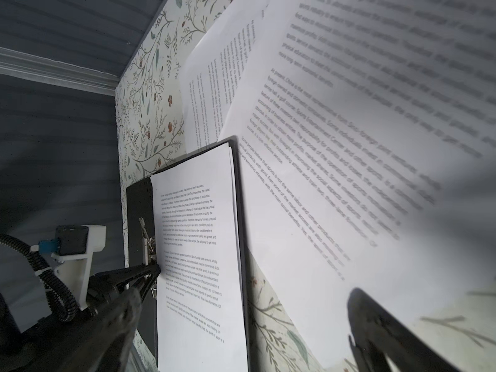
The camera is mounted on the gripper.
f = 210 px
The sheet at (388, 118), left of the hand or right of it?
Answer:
right
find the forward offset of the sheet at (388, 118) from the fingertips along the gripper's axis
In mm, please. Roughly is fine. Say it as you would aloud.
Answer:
fifty-seven millimetres
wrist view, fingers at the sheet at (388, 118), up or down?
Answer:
up
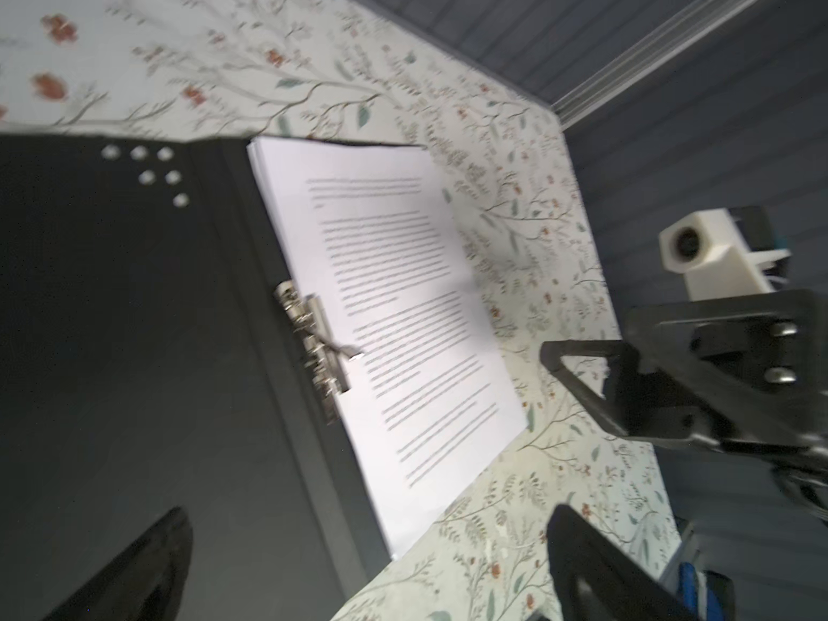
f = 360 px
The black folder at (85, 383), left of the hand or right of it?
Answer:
left
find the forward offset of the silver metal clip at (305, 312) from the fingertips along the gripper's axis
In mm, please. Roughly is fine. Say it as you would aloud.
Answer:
one hundred seventy-eight millimetres
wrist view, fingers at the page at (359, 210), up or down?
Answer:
up
